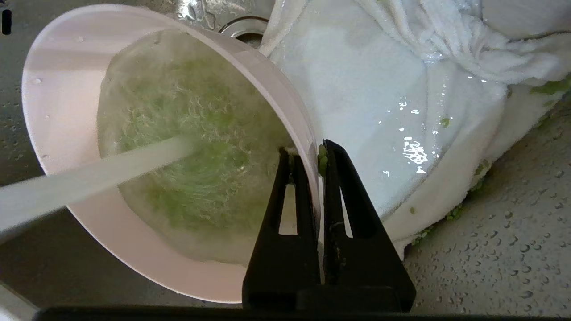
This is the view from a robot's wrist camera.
[request] Can you see a wet white towel? Answer yes or no.
[reply] yes
[request] Kindly provide the distance between the point at [418, 210] and the point at [350, 125]. (in millimeters) No need to be exact. Don't use digits.
[reply] one hundred thirty-two millimetres
